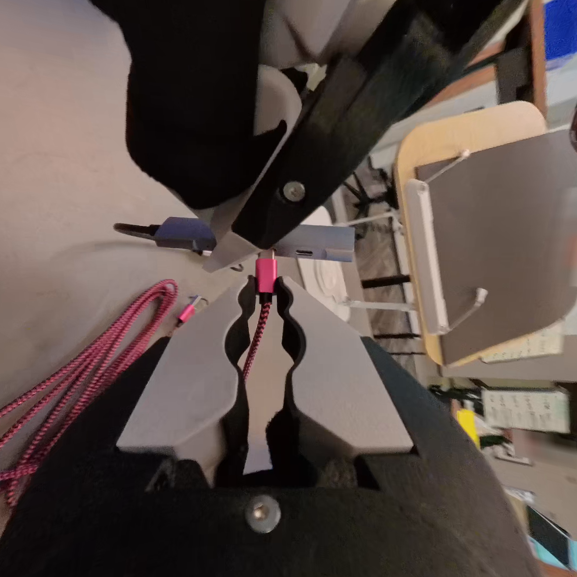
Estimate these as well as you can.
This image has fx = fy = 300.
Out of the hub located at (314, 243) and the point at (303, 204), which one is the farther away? The hub located at (314, 243).
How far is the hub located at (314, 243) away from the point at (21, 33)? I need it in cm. Close to 22.9 centimeters.
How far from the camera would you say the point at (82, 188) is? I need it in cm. Roughly 20.2 centimeters.
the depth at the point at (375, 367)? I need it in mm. Approximately 84 millimeters.
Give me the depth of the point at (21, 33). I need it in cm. I'd say 18.5 centimeters.
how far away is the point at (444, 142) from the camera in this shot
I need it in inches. Somewhere near 16.4 inches.
